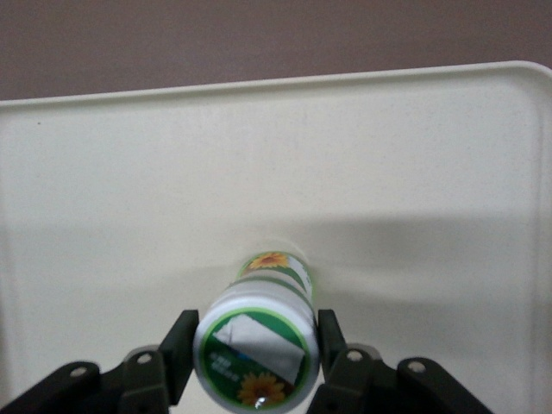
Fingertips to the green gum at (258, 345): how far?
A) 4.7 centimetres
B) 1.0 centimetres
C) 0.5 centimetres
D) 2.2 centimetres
D) 2.2 centimetres
